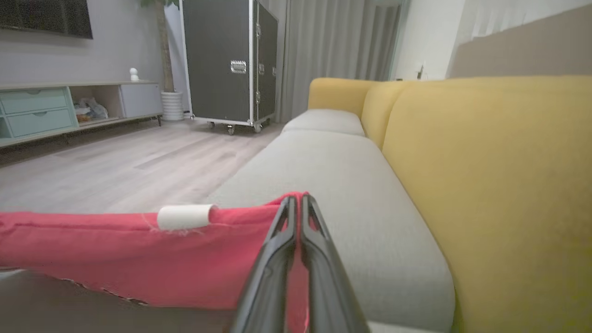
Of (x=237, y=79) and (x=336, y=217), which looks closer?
(x=336, y=217)

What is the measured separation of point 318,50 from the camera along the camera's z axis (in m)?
3.030

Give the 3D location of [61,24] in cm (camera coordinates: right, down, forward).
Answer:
(-192.0, -131.4, 172.9)

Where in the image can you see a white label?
[184, 217]

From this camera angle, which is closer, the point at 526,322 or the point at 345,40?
the point at 526,322

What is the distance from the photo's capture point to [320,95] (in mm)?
2447

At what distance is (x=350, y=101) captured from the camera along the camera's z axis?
7.802 feet

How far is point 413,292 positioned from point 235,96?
2378 millimetres

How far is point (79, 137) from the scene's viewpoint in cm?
204.1

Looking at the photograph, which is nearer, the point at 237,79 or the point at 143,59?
the point at 237,79

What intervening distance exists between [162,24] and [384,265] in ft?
11.523

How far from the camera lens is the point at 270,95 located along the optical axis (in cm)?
290.4

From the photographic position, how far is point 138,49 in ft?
8.417

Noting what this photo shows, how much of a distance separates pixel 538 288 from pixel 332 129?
1.225 metres

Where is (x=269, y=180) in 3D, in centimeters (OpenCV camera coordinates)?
(-7.1, -1.3, 61.4)

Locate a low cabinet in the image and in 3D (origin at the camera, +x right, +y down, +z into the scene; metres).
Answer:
(70, 108), at (-1.743, -0.591, 1.683)

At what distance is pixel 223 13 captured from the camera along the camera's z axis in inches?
80.48

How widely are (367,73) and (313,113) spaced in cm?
159.0

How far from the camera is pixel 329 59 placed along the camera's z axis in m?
3.051
